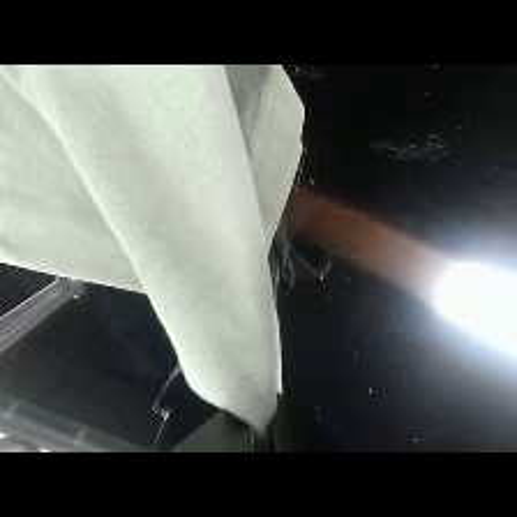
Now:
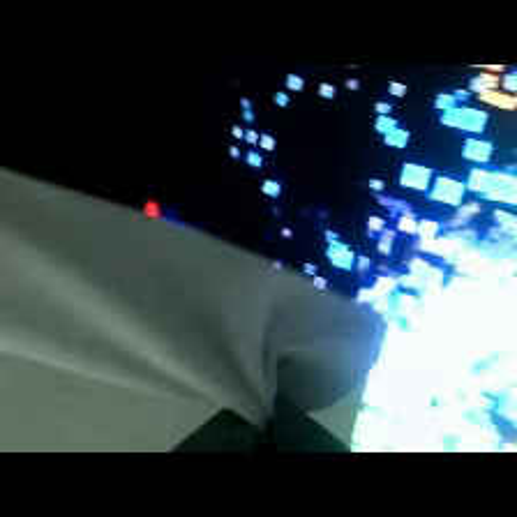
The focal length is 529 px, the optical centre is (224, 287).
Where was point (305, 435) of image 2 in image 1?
on the gripper
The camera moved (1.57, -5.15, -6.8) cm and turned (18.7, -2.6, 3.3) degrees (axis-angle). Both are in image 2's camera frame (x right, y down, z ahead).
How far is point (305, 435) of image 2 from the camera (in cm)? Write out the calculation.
In image 1: it moves with the camera, so can't triangulate
Depth: about 12.4 cm
